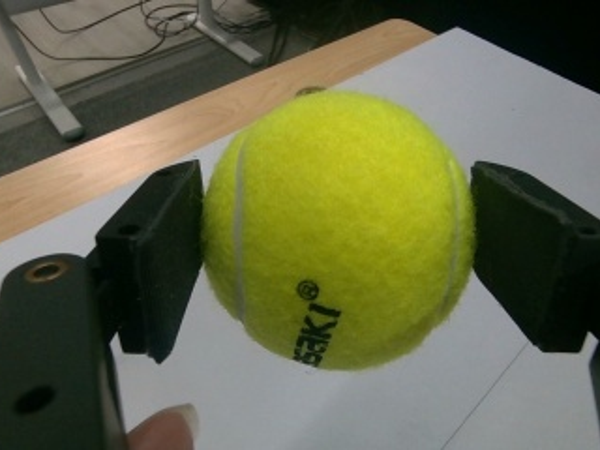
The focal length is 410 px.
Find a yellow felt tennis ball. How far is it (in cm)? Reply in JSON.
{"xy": [338, 240], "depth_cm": 8.3}
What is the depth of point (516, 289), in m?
0.090
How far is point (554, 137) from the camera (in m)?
0.416
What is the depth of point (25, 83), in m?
1.511
